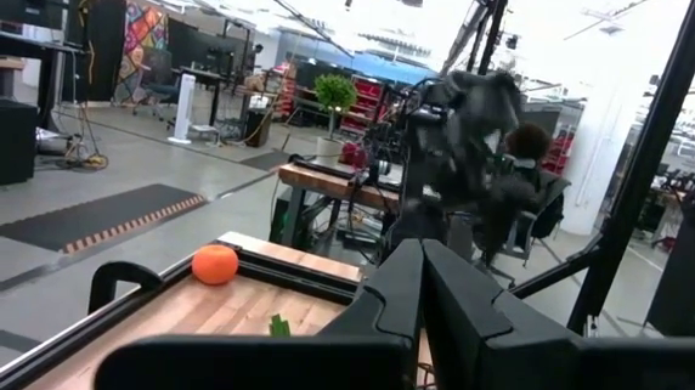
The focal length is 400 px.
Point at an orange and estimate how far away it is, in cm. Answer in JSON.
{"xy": [214, 260], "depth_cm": 69.6}
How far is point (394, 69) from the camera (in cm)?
531.3
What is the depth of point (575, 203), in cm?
504.5
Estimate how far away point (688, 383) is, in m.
0.036
